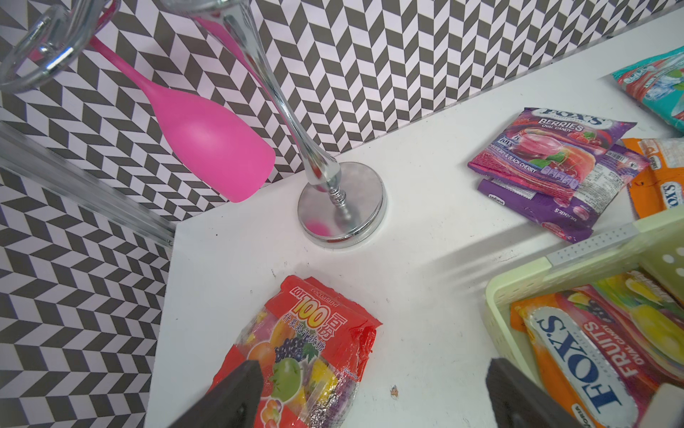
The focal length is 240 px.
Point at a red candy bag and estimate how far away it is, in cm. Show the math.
Position in the image: (315, 333)
Edges: (241, 330), (355, 393)
Apparent size = √((355 - 241)² + (393 - 330)²) = 130 px
Physical size ≈ 16.1 cm
Depth = focal length × physical size / apparent size = 240 × 16.1 / 130 = 29.7 cm
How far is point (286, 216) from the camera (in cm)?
44.7
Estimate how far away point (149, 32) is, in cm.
28.8
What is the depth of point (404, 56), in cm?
39.0
